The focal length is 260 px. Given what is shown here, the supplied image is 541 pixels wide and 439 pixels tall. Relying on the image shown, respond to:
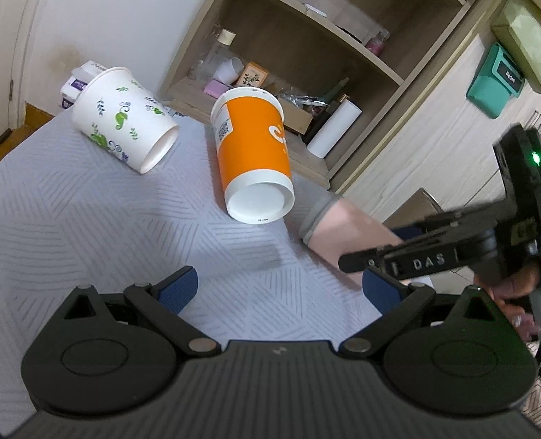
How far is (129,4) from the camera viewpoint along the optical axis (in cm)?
60.2

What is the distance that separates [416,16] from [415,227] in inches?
28.55

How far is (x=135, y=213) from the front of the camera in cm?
18.1

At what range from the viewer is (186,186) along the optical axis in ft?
0.76

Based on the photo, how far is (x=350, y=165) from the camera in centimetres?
64.9

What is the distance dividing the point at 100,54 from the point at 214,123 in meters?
0.92

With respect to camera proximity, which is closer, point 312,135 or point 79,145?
point 79,145

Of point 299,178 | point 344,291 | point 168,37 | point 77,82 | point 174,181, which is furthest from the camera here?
point 168,37

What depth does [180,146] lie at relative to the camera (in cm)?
26.2

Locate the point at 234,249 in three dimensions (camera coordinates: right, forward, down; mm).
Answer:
(-30, 218, 25)

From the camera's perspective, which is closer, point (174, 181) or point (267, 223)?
point (174, 181)

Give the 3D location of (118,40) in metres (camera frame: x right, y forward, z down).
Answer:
(-0.577, 0.695, -0.657)

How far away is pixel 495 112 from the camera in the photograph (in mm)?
440

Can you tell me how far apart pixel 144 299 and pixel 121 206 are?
0.396 feet

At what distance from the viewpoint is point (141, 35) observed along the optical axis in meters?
0.69

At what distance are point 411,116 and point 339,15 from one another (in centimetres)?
41.8

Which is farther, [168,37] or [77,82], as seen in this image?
[168,37]

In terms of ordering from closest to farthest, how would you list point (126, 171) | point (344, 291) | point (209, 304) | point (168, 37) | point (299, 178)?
point (209, 304) < point (126, 171) < point (344, 291) < point (299, 178) < point (168, 37)

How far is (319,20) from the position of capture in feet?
1.41

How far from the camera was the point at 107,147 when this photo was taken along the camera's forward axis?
180mm

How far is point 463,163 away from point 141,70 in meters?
1.11

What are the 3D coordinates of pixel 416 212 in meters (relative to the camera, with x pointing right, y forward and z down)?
(0.199, 0.324, -0.008)

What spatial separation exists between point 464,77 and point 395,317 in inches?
25.23
